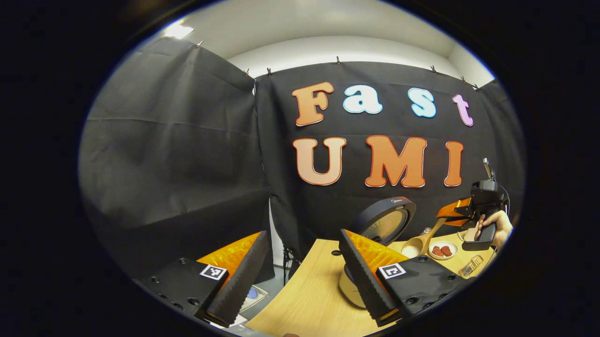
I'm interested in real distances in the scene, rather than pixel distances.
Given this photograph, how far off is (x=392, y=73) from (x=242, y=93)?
1019mm

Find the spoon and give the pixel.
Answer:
(419, 243)

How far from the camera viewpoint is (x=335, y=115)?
80.2 centimetres

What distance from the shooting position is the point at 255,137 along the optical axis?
0.933 meters

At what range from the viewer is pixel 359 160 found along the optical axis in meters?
0.767

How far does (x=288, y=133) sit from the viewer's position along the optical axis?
0.936 m

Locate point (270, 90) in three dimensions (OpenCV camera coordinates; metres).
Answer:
(-0.217, -0.671, 0.949)

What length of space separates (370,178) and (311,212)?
45.1 cm

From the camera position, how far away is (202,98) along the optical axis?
0.515 meters

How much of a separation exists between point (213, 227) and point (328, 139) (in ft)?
2.576

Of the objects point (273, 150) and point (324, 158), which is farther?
point (273, 150)

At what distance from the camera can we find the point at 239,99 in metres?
0.793

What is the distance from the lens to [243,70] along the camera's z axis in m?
0.856

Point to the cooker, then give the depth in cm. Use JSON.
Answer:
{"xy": [386, 220], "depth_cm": 35.3}

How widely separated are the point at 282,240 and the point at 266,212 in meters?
0.345

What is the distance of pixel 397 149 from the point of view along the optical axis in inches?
26.80

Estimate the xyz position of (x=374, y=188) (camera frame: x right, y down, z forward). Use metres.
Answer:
(0.410, 0.119, 0.750)

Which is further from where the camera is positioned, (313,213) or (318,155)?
(313,213)

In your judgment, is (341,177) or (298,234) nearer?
(341,177)
